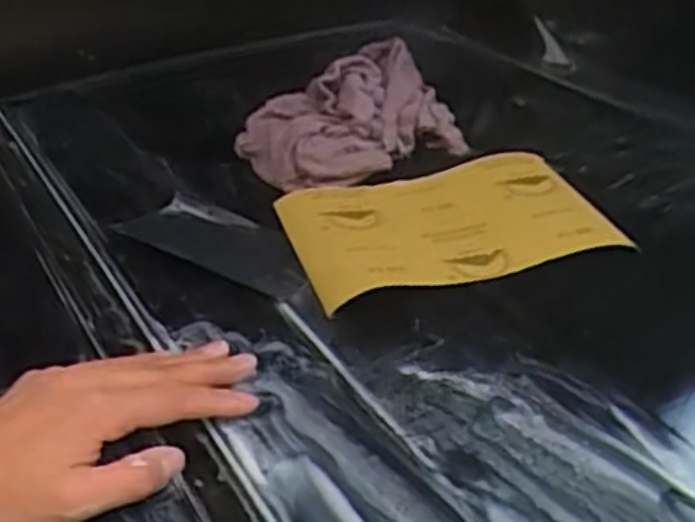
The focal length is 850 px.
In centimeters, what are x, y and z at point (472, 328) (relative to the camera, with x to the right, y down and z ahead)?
(7.7, 4.2, 52.0)

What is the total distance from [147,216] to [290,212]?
4.17 inches

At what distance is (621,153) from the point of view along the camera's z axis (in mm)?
701

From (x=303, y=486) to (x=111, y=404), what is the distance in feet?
0.342

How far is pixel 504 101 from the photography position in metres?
0.799

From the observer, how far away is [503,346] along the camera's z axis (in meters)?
0.510

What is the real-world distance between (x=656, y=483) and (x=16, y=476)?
308 mm

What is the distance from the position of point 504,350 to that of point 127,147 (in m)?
0.394

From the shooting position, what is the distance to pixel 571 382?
472 millimetres

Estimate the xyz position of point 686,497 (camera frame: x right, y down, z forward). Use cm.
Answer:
(16.4, 11.4, 41.0)

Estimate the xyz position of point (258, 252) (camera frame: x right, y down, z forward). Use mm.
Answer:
(-61, -5, 581)

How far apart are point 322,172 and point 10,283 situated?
245 millimetres

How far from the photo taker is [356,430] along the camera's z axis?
44.9cm

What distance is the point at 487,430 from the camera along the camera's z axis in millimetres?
450

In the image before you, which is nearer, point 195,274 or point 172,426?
point 172,426

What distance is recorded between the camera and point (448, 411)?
1.512 feet

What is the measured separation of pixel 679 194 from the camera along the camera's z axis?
639 mm

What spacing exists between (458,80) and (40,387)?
0.470 metres

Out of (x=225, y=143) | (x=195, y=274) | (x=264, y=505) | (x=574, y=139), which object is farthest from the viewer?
(x=225, y=143)

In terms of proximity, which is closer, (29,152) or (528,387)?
(528,387)

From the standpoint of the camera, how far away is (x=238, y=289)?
549 millimetres

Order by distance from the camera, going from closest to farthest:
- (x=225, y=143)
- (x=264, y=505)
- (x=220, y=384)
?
(x=264, y=505) < (x=220, y=384) < (x=225, y=143)
